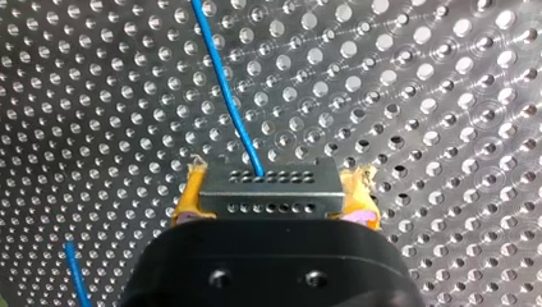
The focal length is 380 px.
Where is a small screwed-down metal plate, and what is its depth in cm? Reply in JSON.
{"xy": [298, 192], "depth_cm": 10.6}
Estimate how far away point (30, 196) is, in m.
0.36
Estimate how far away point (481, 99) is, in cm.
21.2
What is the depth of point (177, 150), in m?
0.29
